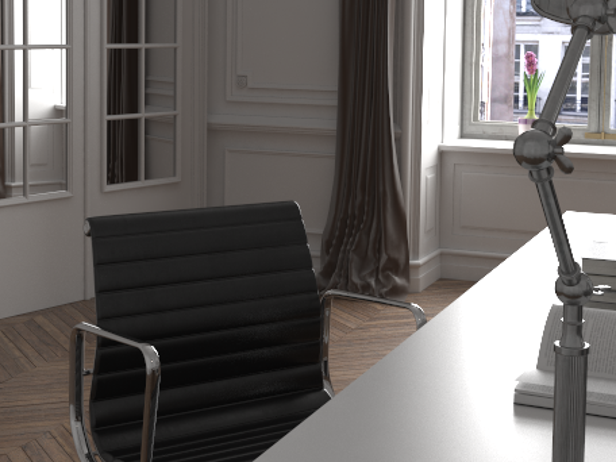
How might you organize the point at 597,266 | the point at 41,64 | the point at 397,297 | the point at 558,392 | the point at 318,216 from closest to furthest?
the point at 558,392, the point at 597,266, the point at 41,64, the point at 397,297, the point at 318,216

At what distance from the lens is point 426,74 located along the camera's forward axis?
5.73m

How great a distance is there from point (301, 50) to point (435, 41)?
665 mm

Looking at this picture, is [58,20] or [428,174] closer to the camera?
[58,20]

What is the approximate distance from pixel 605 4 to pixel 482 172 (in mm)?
4957

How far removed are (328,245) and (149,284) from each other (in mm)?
3567

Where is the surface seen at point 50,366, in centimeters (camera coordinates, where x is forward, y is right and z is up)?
(454, -96, -50)

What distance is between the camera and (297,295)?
2.48m

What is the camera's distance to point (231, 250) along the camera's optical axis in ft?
7.94

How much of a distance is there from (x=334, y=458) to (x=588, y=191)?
14.8 feet

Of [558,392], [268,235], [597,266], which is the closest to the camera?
[558,392]

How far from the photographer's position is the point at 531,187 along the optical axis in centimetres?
593

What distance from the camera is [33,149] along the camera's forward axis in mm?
5234

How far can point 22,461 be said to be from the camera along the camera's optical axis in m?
3.59

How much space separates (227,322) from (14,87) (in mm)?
3036

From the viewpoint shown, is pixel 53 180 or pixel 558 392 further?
pixel 53 180

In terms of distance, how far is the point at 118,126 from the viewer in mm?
5615

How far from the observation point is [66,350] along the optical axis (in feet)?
15.6

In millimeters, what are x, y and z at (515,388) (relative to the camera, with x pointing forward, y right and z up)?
(1771, 303, -228)

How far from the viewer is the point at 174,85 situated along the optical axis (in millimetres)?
5877

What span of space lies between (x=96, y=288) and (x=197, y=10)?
3.85 m

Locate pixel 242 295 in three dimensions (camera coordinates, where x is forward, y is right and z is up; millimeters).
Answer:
(2415, -131, -127)

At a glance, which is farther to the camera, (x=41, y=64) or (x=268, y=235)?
(x=41, y=64)
